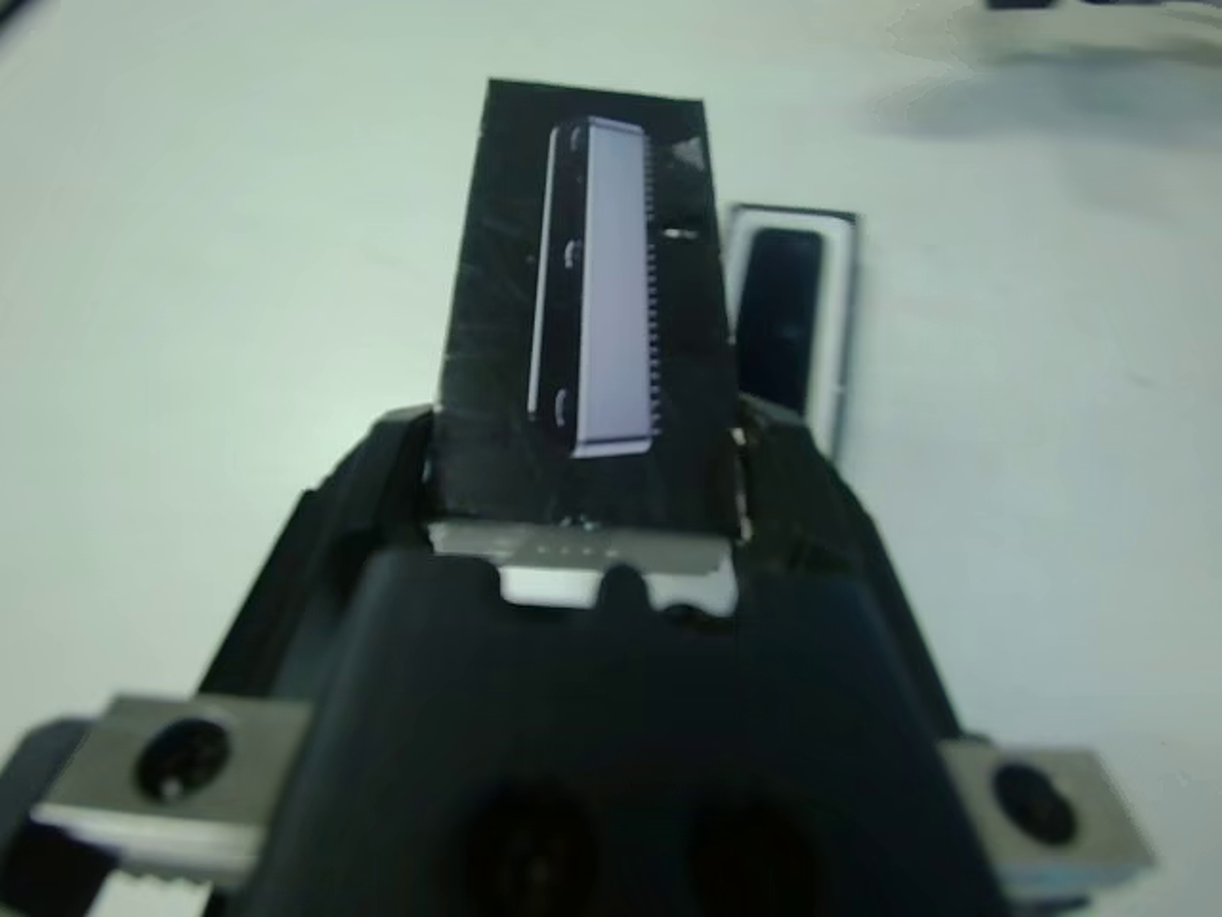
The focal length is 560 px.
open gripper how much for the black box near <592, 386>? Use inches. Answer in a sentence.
From the image, the width of the black box near <592, 386> is estimated at 2.1 inches.
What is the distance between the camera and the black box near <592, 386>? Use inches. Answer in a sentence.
The range from the camera to the black box near <592, 386> is 4.1 inches.
